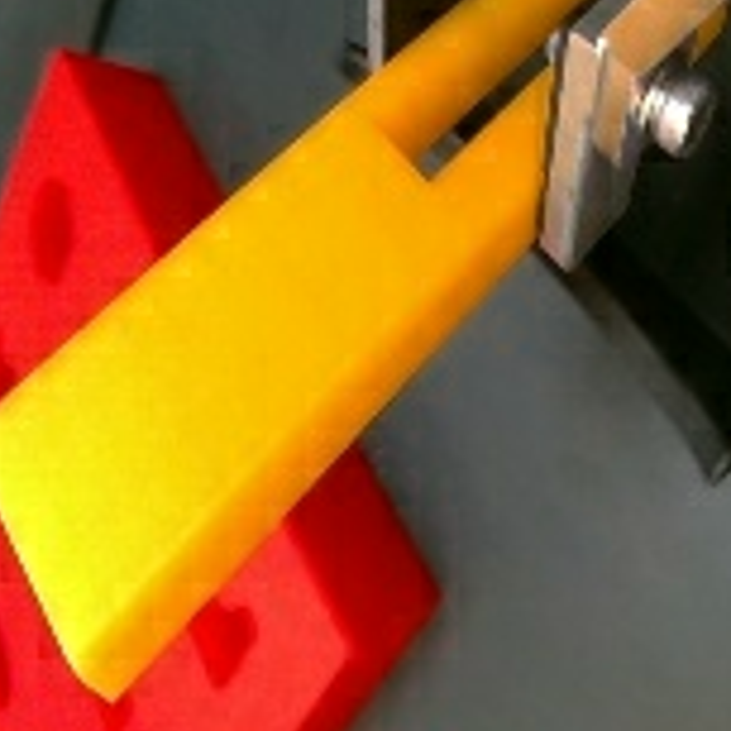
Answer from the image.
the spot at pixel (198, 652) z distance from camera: 274 mm.
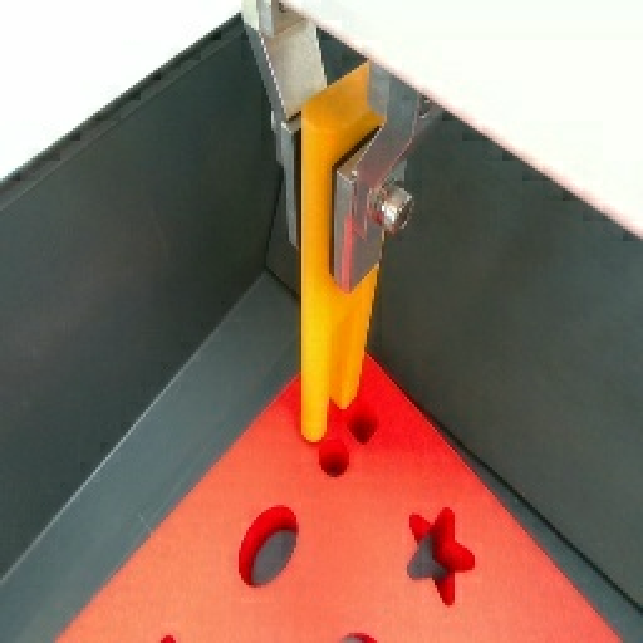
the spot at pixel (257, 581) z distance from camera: 249 mm.
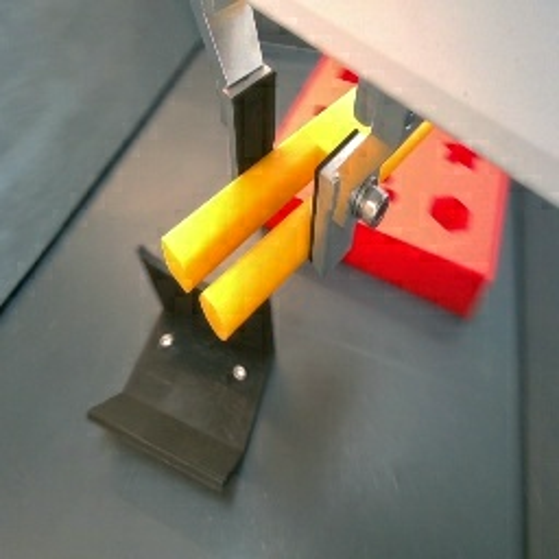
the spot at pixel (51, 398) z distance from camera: 313 mm.
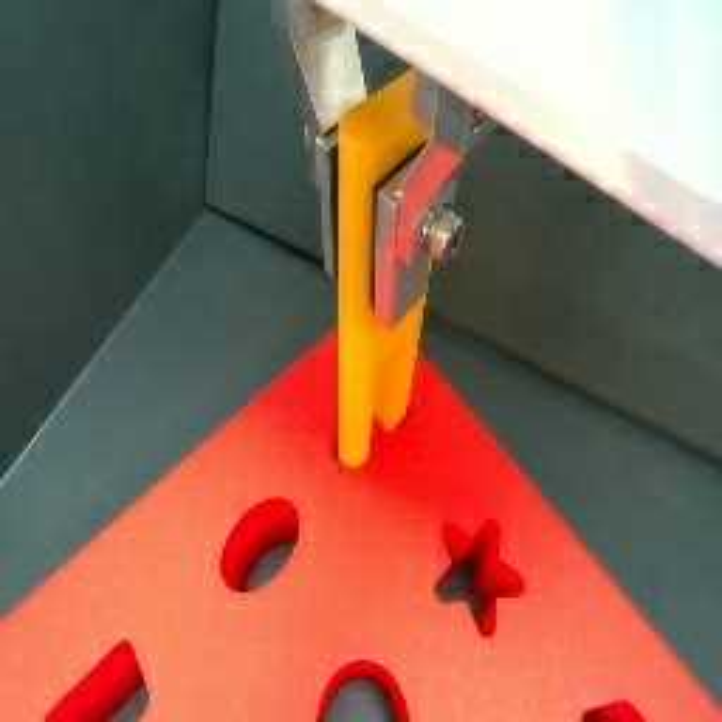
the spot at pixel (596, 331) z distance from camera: 268 mm.
